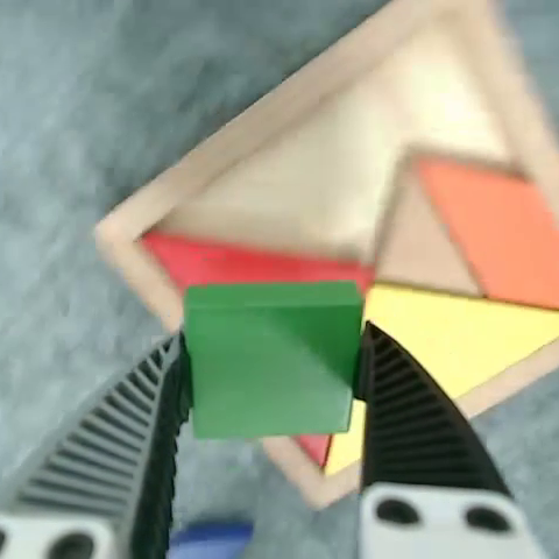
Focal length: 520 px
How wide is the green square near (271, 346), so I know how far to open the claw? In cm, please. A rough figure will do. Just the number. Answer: 4
